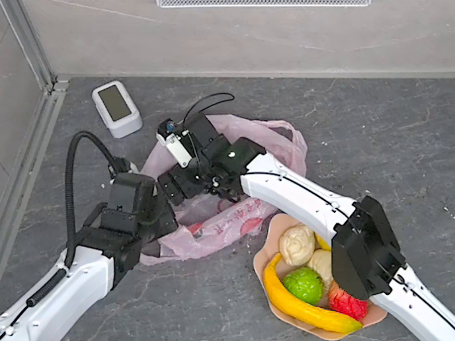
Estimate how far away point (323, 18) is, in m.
1.13
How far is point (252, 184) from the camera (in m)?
0.74
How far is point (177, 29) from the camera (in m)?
1.16
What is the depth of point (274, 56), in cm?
122.3
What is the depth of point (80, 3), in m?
1.10
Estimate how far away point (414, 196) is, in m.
1.01
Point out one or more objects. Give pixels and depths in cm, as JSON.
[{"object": "small white digital clock", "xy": [118, 110], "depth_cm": 110.4}]
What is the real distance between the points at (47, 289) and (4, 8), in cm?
76.4
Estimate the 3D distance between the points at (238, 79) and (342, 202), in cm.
61.1
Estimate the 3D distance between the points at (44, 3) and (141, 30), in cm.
22.0
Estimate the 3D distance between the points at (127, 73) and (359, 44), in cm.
59.8
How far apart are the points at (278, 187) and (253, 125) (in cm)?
28.3
